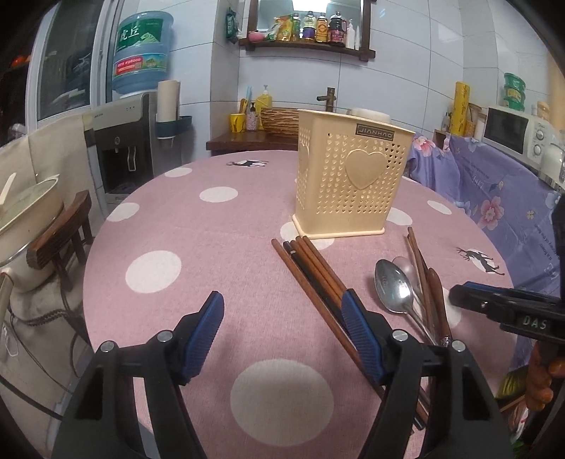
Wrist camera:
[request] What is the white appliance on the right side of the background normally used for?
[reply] Heating food
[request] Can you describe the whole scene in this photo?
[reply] A kitchen is seen from above a pink surface with white polka dots, which holds a cream perforated basket and a group of sticks and spoons. Two open gripper fingers with blue pads reach in from the bottom, and another black device with a person's hand near it is at the right edge. Behind are white tiled walls, a shelf of bottles, a water jug and a microwave.
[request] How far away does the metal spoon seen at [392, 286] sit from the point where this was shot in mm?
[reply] about 177 millimeters
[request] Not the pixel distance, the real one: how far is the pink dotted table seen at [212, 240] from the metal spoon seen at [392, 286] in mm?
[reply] about 210 millimeters
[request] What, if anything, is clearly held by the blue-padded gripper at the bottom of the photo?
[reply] Nothing; its fingers are open
